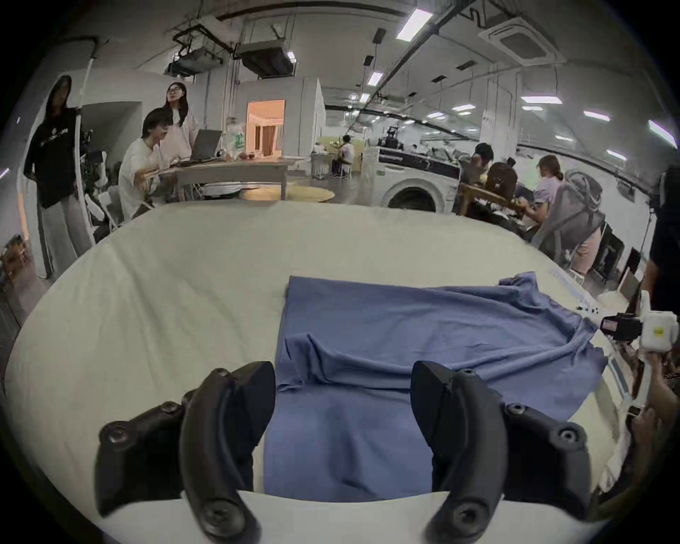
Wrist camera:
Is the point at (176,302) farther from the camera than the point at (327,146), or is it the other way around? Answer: point at (327,146)
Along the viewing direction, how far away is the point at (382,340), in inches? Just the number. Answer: 9.3
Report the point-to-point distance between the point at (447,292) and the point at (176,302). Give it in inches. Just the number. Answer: 17.3
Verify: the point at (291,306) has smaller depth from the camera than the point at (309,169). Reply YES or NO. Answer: YES
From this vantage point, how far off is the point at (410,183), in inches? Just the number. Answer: 43.9
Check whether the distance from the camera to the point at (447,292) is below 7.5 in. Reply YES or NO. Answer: NO
